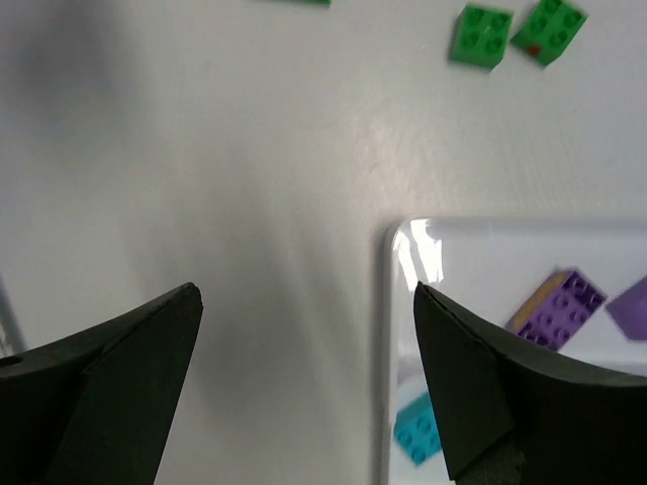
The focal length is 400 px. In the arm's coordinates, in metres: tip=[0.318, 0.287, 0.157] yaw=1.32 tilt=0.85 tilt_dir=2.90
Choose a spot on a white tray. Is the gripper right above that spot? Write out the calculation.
White tray: pixel (486, 263)
Spot straight below the gripper: (316, 264)
Offset right in the image ≈ 0.123 m
Offset up in the image ≈ 0.003 m
Image right, in the arm's axes = (cos(yaw), sin(yaw)) = (cos(1.32), sin(1.32)) = (0.248, 0.969)
Image up, in the arm's axes = (-sin(yaw), cos(yaw)) = (-0.969, 0.248)
Move = offset right × image right + offset up × image up = 0.123 × (0.248, 0.969) + 0.003 × (-0.969, 0.248) = (0.028, 0.120) m
Goal = tip + move = (0.318, 0.287) + (0.028, 0.120) = (0.346, 0.407) m
Length of the move = √(0.028² + 0.120²) = 0.123 m
Lined up (within 0.02 m)? 0.123 ≥ 0.02, so no
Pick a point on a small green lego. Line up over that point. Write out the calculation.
Small green lego: pixel (556, 20)
Spot straight below the gripper: (316, 264)
Offset right in the image ≈ 0.155 m
Offset up in the image ≈ 0.163 m
Image right, in the arm's axes = (cos(yaw), sin(yaw)) = (cos(1.32), sin(1.32)) = (0.248, 0.969)
Image up, in the arm's axes = (-sin(yaw), cos(yaw)) = (-0.969, 0.248)
Move = offset right × image right + offset up × image up = 0.155 × (0.248, 0.969) + 0.163 × (-0.969, 0.248) = (-0.120, 0.191) m
Goal = tip + move = (0.318, 0.287) + (-0.120, 0.191) = (0.198, 0.478) m
Length of the move = √((-0.120)² + 0.191²) = 0.226 m
Lined up before moving (within 0.02 m)? 0.226 ≥ 0.02, so no
